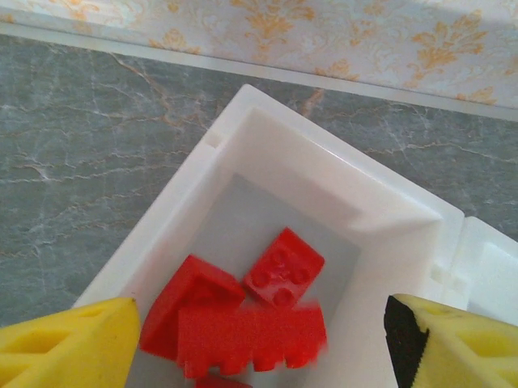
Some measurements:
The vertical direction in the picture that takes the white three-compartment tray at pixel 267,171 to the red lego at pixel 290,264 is down.
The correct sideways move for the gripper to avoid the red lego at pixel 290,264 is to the left.
